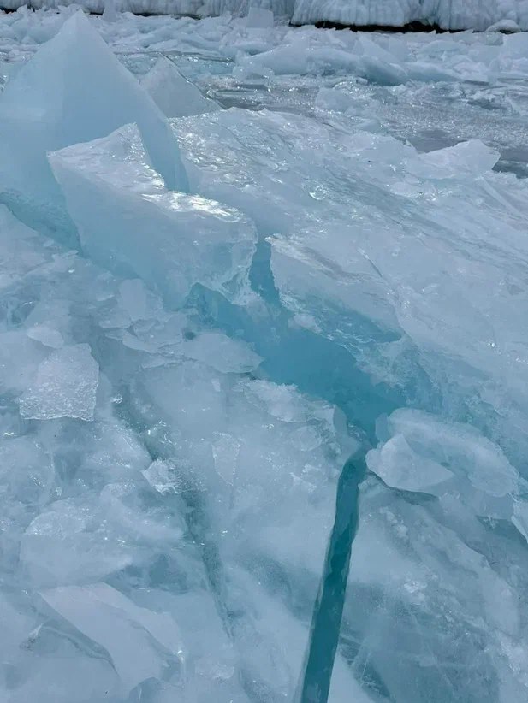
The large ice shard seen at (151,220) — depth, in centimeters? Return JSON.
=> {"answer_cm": 388.9}
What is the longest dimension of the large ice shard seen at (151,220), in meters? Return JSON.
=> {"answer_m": 0.980}
